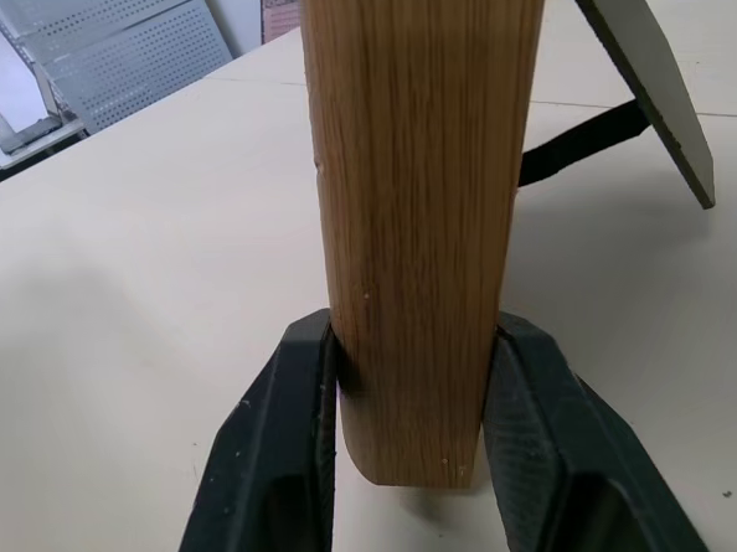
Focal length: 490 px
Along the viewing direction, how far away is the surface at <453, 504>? 10.6 cm
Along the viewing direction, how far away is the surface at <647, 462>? 6.1 cm
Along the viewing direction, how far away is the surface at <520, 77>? 6.4 cm
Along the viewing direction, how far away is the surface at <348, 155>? 6.8 cm
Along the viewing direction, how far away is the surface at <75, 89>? 105.9 cm
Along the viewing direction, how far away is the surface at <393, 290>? 7.5 cm
